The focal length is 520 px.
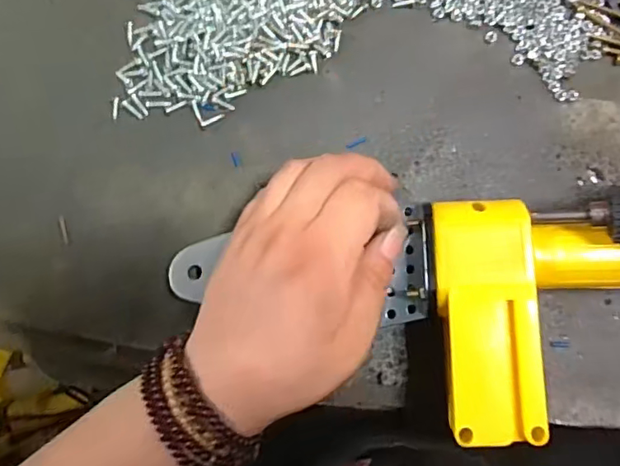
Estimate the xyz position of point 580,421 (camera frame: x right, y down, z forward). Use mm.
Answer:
(147, 101, 275)

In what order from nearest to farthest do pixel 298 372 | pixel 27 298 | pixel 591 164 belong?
pixel 298 372 < pixel 591 164 < pixel 27 298

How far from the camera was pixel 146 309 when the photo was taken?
312mm

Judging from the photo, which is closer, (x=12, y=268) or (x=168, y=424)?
(x=168, y=424)

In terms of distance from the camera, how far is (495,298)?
24.2cm

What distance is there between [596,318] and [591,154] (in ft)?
0.310

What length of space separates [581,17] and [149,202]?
28.8cm

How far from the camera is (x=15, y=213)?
325mm

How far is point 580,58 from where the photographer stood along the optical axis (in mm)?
291

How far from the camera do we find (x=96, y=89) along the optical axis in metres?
0.325

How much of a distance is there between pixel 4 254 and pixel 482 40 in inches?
12.01

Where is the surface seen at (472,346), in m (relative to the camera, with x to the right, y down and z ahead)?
(0.077, 0.053, 0.242)

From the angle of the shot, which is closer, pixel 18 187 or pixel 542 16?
pixel 542 16

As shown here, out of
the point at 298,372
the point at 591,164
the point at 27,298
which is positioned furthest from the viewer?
the point at 27,298

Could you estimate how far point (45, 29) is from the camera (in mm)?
332

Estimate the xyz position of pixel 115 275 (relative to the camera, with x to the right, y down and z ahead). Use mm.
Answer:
(-106, 21, 316)

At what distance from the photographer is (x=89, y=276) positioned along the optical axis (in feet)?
1.042

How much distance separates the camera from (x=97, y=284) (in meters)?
0.316

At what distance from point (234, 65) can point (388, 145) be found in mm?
104

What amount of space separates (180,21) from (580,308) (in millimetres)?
293

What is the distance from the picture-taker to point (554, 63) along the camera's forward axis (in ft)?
0.956

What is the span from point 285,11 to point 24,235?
0.647 feet

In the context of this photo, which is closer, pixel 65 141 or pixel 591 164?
pixel 591 164
